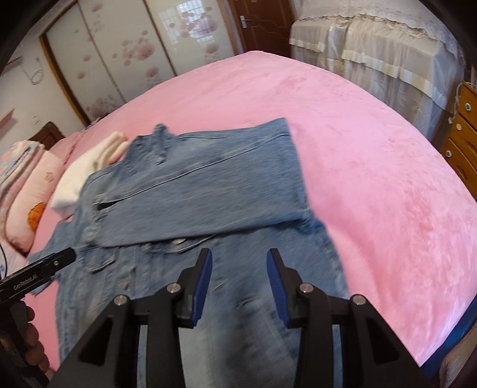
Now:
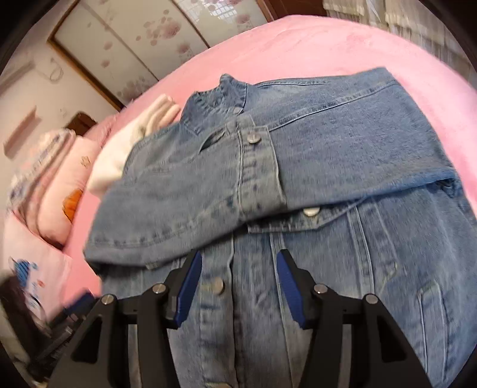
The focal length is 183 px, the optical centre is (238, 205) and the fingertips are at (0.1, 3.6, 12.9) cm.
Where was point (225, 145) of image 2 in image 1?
[141, 190]
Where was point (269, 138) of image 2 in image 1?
[169, 186]
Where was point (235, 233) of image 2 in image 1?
[136, 250]
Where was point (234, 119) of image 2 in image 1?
[153, 169]
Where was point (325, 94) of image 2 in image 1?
[218, 149]
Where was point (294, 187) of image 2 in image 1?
[172, 225]
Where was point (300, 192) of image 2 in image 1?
[173, 229]
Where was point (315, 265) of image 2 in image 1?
[174, 275]
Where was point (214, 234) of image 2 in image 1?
[122, 250]
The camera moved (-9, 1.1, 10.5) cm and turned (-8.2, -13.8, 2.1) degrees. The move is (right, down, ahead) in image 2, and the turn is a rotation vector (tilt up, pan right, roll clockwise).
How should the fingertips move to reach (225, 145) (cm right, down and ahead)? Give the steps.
Same point in image 1: (141, 190)
Lens distortion: too large to triangulate
Depth ≈ 24.6 cm
Right of the camera ≈ -1.9 cm
Down from the camera ≈ -8.3 cm
From the fingertips = (right, down, depth) − fingertips = (-1.9, -8.3, 24.6) − (0.1, 3.6, 12.9) = (-2.0, -11.9, 11.7) cm
Would closing now pinch that exact spot? no
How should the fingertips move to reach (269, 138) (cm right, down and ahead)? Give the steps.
Same point in image 1: (169, 186)
Lens distortion: too large to triangulate
Depth ≈ 21.9 cm
Right of the camera ≈ 4.0 cm
Down from the camera ≈ -8.6 cm
From the fingertips = (right, down, depth) − fingertips = (4.0, -8.6, 21.9) − (0.1, 3.6, 12.9) = (3.9, -12.2, 9.0) cm
Would closing now pinch that exact spot? no
